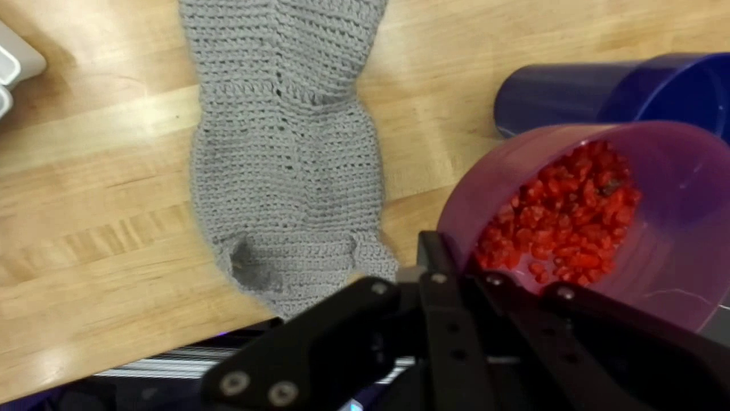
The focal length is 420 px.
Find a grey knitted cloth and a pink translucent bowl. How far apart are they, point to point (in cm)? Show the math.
Grey knitted cloth: pixel (287, 178), depth ≈ 31.6 cm
Pink translucent bowl: pixel (668, 278), depth ≈ 19.3 cm
Offset in the image plane ≈ 20.6 cm
Depth offset = 31.6 - 19.3 = 12.3 cm
Total distance = sqrt(offset in the image plane^2 + depth offset^2) = sqrt(20.6^2 + 12.3^2) = 24.0 cm
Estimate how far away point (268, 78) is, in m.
0.289
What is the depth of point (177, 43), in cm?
28.1
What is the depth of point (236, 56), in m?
0.280
